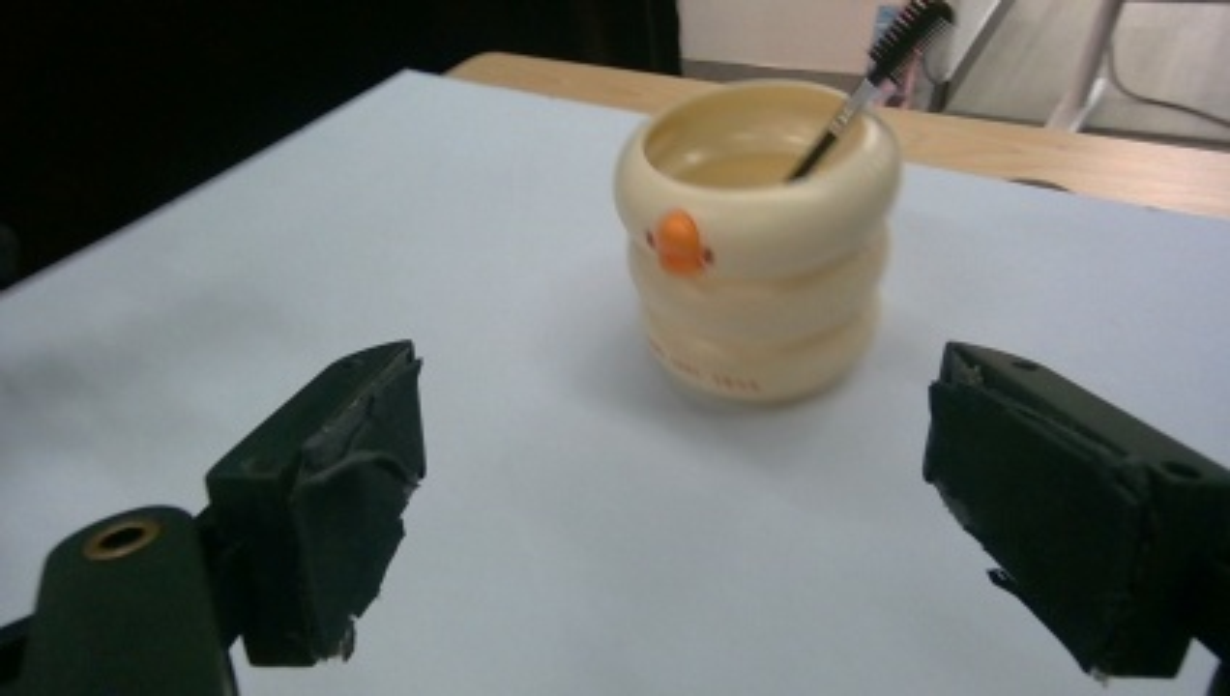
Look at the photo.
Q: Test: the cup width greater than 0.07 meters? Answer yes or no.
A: Yes.
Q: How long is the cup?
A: 0.129 meters.
